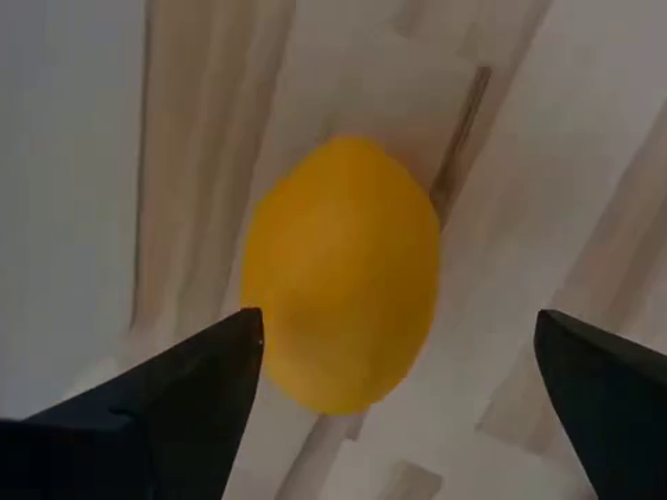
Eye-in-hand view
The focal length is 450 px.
offset from gripper axis to the orange-yellow fruit (centimetres; positive means right and down) ... -1.6, -1.2
the orange-yellow fruit along-axis distance ahead of gripper (centimetres) ... 1.0
